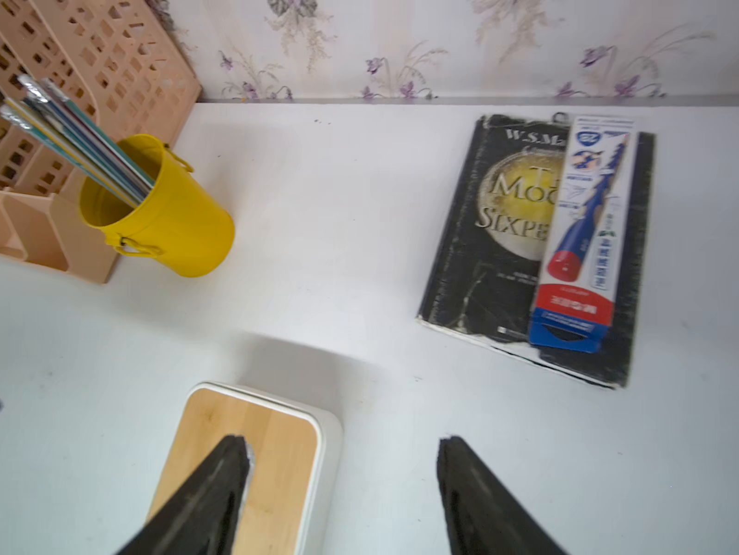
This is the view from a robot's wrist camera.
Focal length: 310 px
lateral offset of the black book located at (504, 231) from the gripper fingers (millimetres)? Right 152 millimetres
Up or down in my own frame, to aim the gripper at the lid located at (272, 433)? Down
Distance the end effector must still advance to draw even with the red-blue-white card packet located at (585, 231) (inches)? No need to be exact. 7 inches
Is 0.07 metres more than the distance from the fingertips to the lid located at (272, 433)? No
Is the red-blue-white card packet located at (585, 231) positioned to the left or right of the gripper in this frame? Right
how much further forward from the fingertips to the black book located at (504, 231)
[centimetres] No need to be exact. 21 centimetres
